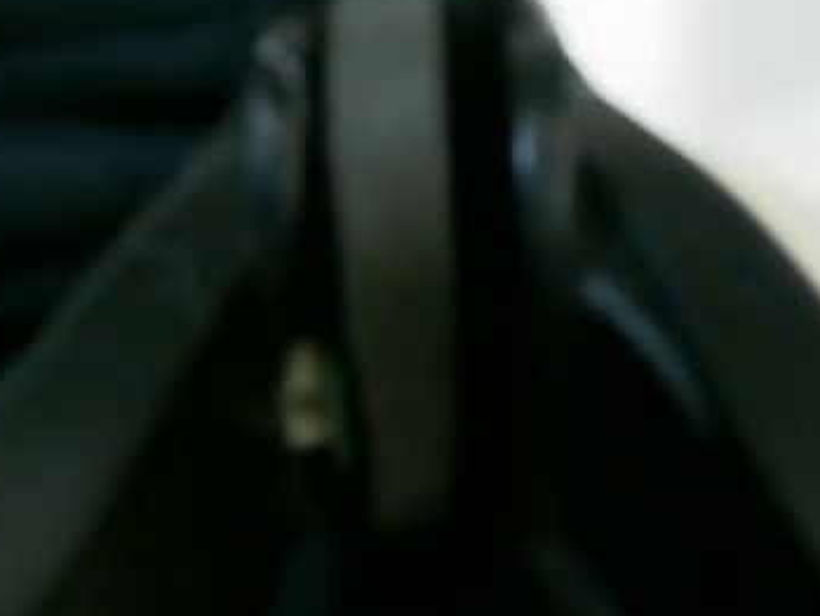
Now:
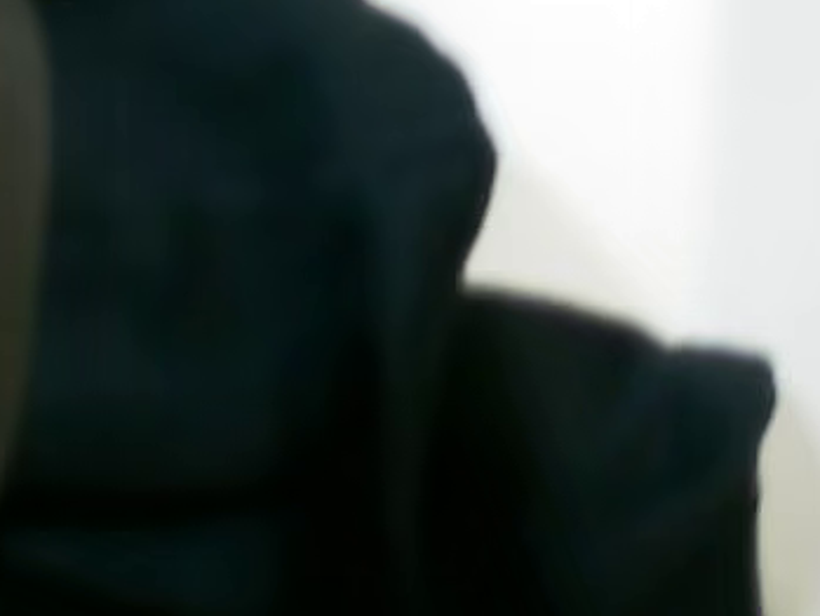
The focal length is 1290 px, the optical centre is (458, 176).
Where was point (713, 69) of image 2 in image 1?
hidden
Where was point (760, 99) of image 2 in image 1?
hidden
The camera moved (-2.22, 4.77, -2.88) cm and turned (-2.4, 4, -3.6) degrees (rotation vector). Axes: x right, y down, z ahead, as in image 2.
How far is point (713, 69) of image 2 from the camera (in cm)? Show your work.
Same point in image 1: hidden, so can't triangulate
Depth ≈ 21.6 cm
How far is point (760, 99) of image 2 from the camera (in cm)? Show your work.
Same point in image 1: hidden, so can't triangulate
Depth ≈ 21.7 cm
